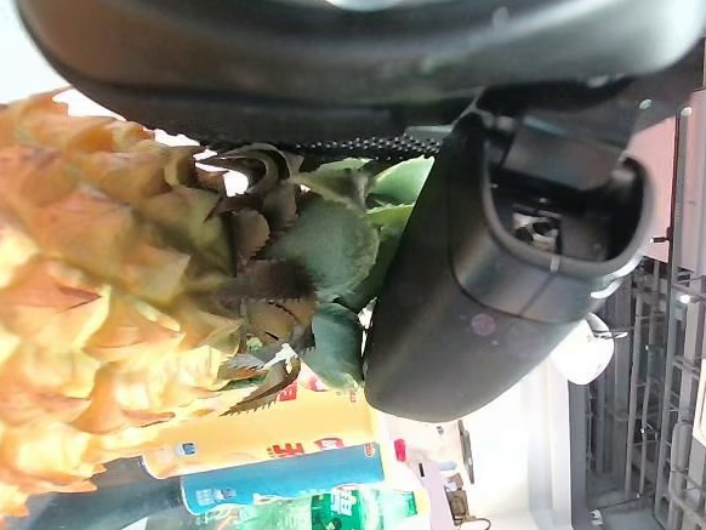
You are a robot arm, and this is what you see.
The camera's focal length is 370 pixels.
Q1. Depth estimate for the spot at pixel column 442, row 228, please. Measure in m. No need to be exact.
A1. 0.06 meters

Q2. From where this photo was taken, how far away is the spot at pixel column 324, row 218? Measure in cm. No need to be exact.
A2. 8 centimeters

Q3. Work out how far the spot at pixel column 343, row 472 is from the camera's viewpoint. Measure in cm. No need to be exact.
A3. 32 centimeters

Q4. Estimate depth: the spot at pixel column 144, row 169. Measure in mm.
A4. 75 millimeters

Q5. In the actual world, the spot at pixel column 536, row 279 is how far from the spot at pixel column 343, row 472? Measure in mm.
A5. 324 millimeters

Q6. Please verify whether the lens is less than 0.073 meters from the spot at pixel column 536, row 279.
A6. yes

